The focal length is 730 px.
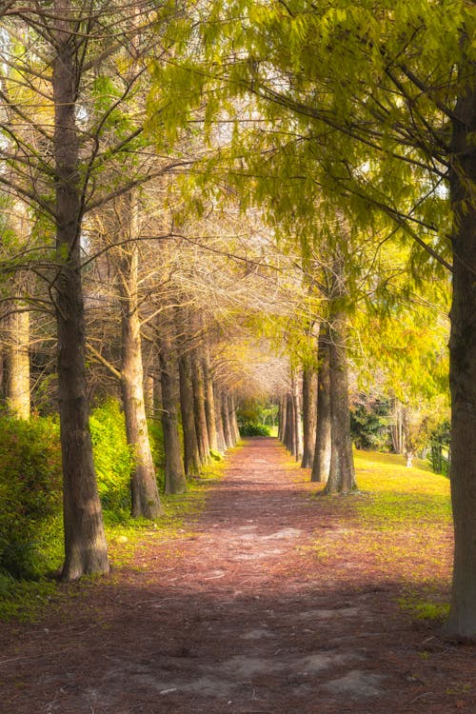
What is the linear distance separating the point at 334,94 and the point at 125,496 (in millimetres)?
11941

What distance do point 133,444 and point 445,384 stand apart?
247 inches

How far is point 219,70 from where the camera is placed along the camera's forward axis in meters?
5.80

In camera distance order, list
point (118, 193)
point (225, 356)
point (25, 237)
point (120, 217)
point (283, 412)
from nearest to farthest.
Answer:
point (118, 193), point (25, 237), point (120, 217), point (225, 356), point (283, 412)

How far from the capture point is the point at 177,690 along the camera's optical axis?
16.8 ft

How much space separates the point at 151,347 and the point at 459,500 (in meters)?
14.7

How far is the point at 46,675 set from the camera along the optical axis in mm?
5559

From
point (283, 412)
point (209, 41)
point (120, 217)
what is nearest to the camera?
point (209, 41)

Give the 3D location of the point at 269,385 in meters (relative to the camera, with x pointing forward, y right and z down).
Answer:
(42.38, 1.85, 1.63)

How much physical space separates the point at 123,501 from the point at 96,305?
4729mm

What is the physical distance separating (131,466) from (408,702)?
10456 millimetres

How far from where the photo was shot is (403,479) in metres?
23.5

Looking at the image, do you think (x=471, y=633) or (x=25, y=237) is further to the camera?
(x=25, y=237)

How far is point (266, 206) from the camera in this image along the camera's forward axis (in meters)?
6.41

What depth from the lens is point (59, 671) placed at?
222 inches

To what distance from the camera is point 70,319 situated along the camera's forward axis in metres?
9.28

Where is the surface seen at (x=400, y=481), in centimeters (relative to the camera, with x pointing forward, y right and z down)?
(2262, 503, 385)

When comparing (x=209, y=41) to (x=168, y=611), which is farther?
(x=168, y=611)

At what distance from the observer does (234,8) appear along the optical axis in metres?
4.92

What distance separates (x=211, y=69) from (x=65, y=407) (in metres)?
4.88

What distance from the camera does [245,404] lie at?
76.7 meters

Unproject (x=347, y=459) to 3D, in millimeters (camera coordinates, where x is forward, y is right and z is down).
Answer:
(17812, 2684, 2498)

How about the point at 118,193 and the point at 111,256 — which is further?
the point at 111,256
